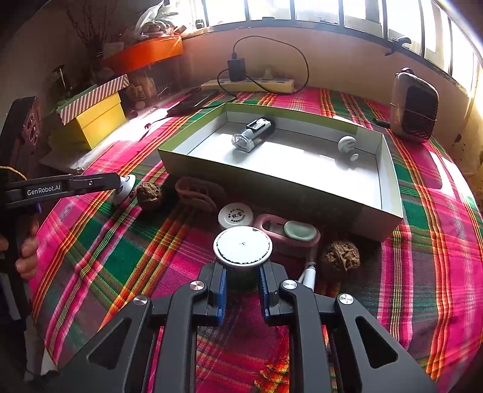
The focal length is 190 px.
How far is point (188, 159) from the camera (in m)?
0.170
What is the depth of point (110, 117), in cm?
36.2
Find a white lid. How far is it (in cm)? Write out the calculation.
Pixel: (240, 247)
Edges: (213, 247), (272, 247)
Span in the image = 272 - 213 = 59 px
Physical span ≈ 3.4 cm
Distance = focal length × physical span / span in the image = 190 × 3.4 / 59 = 10.9 cm
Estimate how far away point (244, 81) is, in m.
0.422
